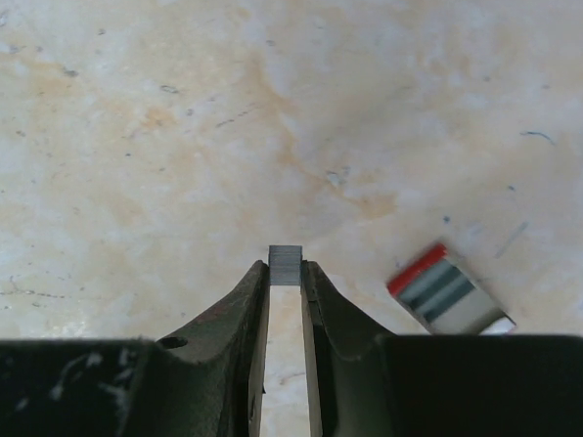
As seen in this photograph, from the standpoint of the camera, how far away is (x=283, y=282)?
0.497ft

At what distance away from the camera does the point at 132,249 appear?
0.646 feet

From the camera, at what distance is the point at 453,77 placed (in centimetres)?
17.2

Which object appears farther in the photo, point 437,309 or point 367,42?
point 437,309

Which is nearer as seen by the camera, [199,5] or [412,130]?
[199,5]

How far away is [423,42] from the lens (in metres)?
0.166

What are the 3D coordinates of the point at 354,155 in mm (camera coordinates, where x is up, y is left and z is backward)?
(30, -30, -183)

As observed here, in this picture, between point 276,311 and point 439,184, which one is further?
point 276,311

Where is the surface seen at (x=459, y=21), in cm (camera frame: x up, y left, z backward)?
(8.6, -7.3, -16.4)

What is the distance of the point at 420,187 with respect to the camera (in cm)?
19.0

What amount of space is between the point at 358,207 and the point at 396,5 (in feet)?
0.302

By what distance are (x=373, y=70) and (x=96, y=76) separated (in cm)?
12.2

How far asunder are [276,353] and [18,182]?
6.29 inches

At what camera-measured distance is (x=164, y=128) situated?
17.6cm

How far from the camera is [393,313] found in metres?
0.215

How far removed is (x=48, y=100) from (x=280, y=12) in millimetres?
110

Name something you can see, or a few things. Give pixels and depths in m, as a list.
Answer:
- small red-and-white box (449,290): 0.209 m

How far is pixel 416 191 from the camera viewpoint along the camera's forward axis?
190 millimetres
